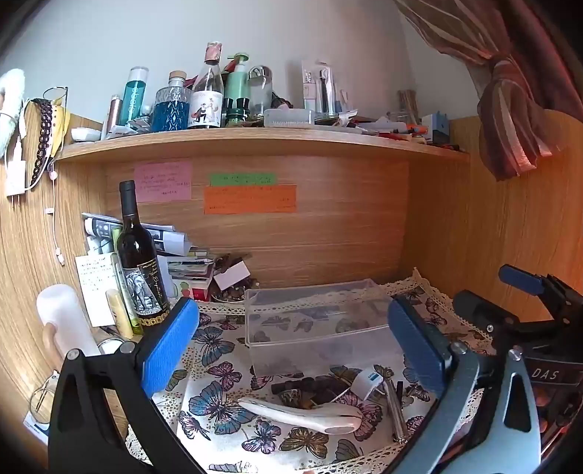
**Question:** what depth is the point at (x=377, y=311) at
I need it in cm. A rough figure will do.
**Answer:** About 46 centimetres

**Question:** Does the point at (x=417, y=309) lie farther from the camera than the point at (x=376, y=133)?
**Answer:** Yes

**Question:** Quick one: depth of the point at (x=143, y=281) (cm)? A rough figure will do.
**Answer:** About 30 centimetres

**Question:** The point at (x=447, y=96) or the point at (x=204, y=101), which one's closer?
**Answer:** The point at (x=204, y=101)

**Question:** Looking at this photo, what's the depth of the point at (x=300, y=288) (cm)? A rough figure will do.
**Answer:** About 43 centimetres

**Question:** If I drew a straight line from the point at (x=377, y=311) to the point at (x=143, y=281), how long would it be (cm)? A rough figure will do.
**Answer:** About 46 centimetres

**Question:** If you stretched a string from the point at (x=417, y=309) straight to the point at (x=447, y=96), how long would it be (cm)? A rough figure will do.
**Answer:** About 52 centimetres

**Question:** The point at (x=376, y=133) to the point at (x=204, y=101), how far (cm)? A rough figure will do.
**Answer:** About 25 centimetres

